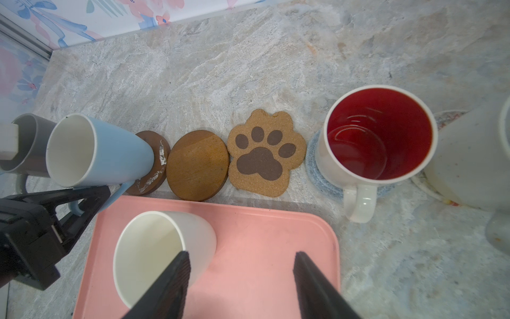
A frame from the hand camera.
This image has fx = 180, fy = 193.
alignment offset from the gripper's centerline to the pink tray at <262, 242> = right: 3 cm, then down: 11 cm
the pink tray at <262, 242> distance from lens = 24 cm
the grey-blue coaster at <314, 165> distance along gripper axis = 15 cm
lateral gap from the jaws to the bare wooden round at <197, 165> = left: 7 cm
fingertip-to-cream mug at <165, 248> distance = 18 cm
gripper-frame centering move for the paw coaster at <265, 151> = right: 4 cm, then down: 2 cm
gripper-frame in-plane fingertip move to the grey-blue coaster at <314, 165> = right: 10 cm, then down: 3 cm
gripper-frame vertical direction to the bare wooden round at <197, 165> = down
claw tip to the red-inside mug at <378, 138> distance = 22 cm
